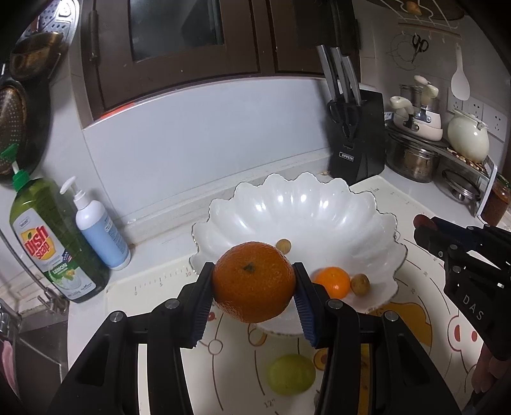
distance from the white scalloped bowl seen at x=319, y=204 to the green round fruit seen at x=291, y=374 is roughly 27.5 centimeters
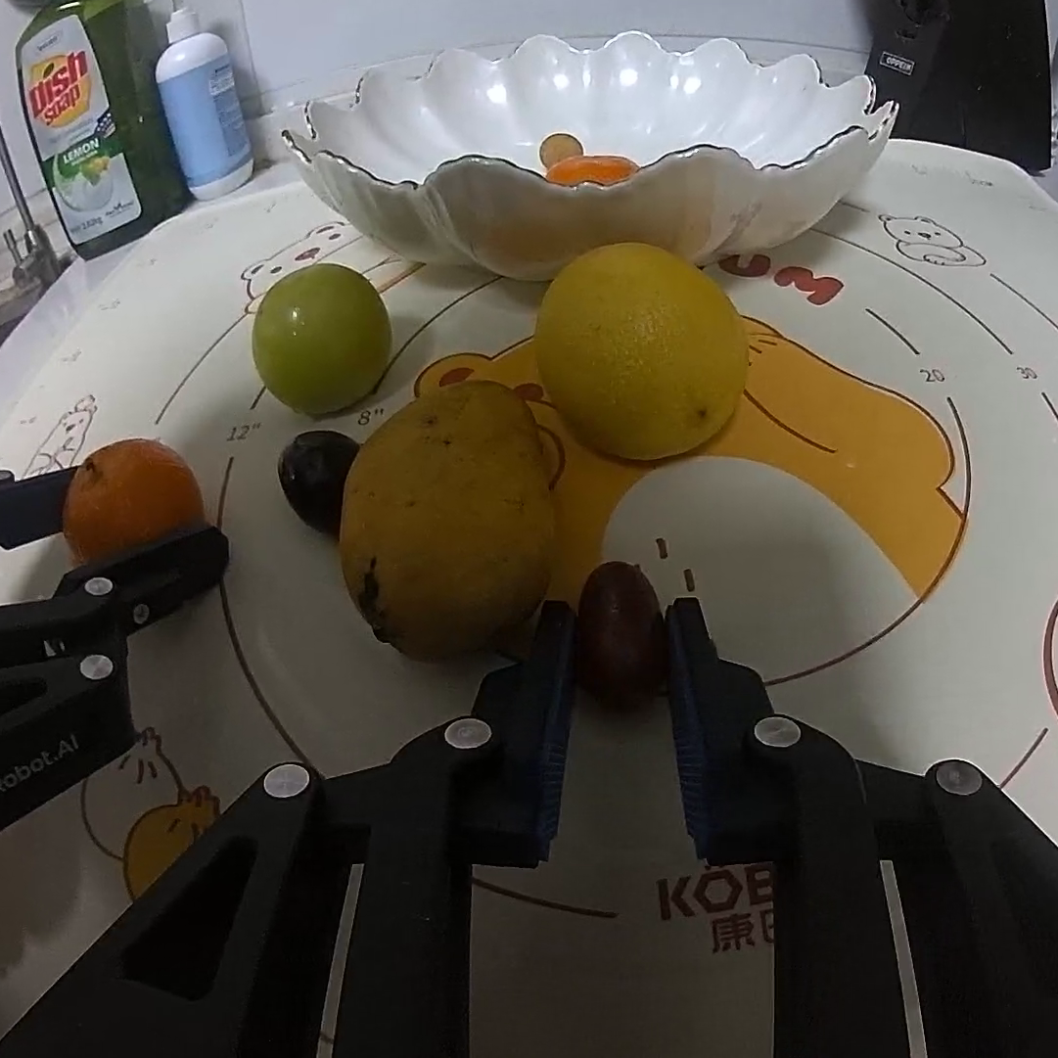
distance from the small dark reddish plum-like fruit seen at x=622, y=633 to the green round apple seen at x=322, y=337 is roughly 12.4 centimeters
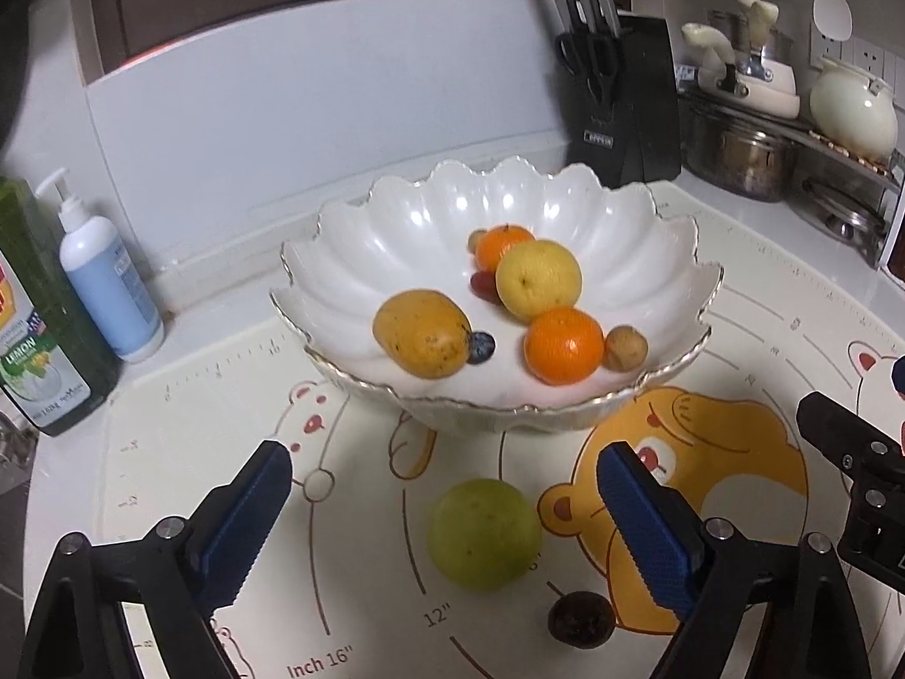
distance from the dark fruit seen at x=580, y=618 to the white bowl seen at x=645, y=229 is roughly 26.8 centimeters
